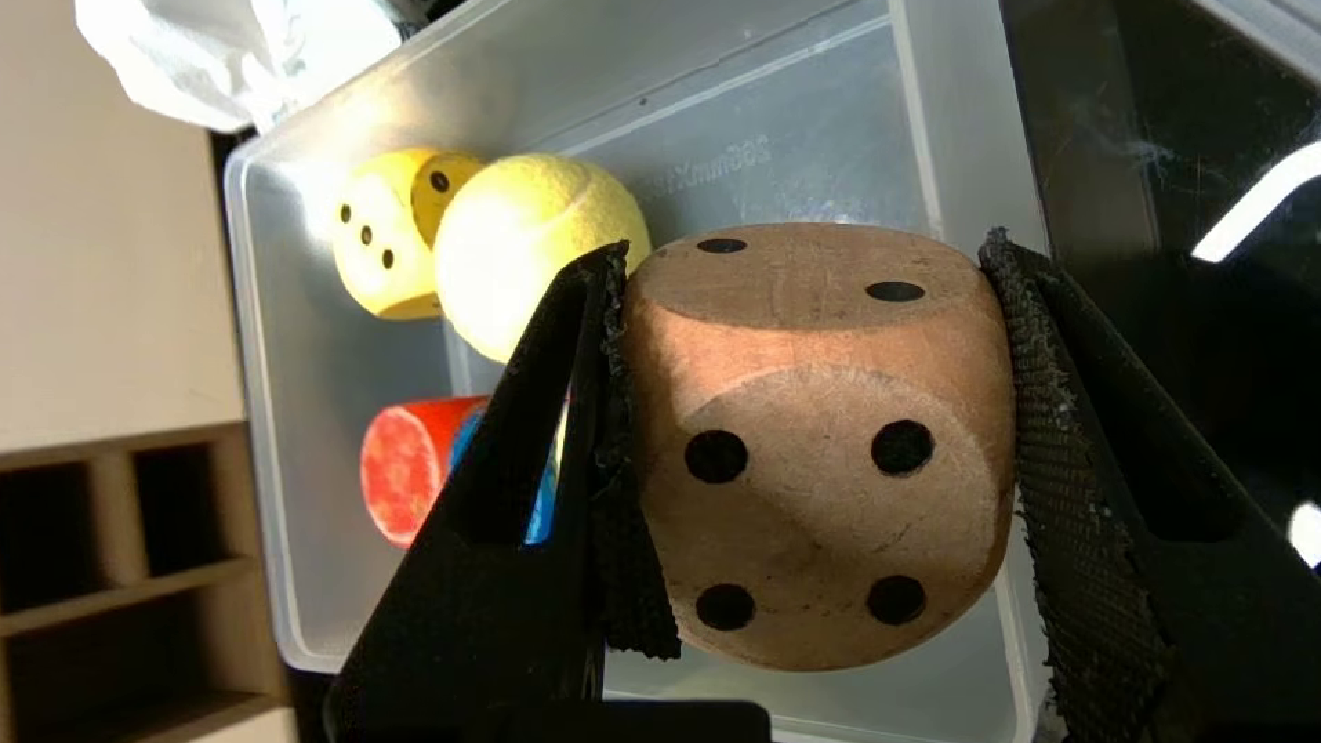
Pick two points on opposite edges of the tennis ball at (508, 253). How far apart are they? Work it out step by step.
Physical size ~ 6.1 cm
Edge pixels: (441, 303), (613, 178)
Apparent size = sqrt((613 - 441)**2 + (303 - 178)**2) = 213 px
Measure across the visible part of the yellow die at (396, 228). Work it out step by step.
Physical size ~ 5.7 cm
Edge pixels: (373, 312), (419, 149)
Apparent size = sqrt((419 - 373)**2 + (312 - 149)**2) = 169 px
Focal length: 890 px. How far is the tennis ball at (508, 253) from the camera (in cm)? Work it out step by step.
Depth = focal length * physical size / apparent size = 890 * 6.1 / 213 = 25.5 cm
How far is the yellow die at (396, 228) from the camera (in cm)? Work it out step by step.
Depth = focal length * physical size / apparent size = 890 * 5.7 / 169 = 30.0 cm
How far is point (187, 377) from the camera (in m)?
1.11
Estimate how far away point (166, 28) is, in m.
0.30
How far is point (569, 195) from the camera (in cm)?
24.6
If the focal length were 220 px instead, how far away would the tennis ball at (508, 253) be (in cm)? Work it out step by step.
Depth = focal length * physical size / apparent size = 220 * 6.1 / 213 = 6.3 cm
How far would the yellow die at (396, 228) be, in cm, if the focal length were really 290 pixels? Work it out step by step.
Depth = focal length * physical size / apparent size = 290 * 5.7 / 169 = 9.8 cm
